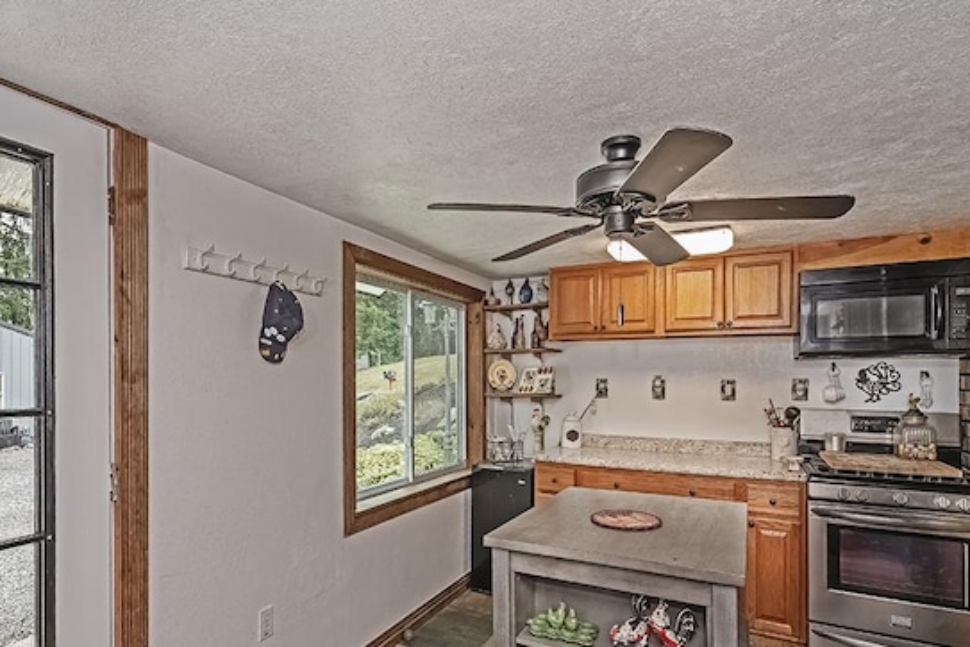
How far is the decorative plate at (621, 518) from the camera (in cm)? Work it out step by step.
Edges: (590, 517), (662, 522)
Real span ≈ 25.1 cm
Apparent span = √((662 - 590)² + (522 - 517)²) = 72 px
Focal length ≈ 590 px
Depth = focal length × real span / apparent span = 590 × 25.1 / 72 = 205.7 cm
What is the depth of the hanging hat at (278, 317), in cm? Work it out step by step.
Edges: (285, 285), (272, 364)
Real span ≈ 32.7 cm
Apparent span = √((285 - 272)² + (364 - 285)²) = 80 px
Depth = focal length × real span / apparent span = 590 × 32.7 / 80 = 241.2 cm
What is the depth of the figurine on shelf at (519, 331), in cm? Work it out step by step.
Edges: (518, 314), (518, 349)
Real span ≈ 25.7 cm
Apparent span = 349 - 314 = 35 px
Depth = focal length × real span / apparent span = 590 × 25.7 / 35 = 433.2 cm
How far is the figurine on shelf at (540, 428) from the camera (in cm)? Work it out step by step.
Edges: (540, 403), (536, 454)
Real span ≈ 37.5 cm
Apparent span = √((540 - 536)² + (454 - 403)²) = 51 px
Depth = focal length × real span / apparent span = 590 × 37.5 / 51 = 433.8 cm
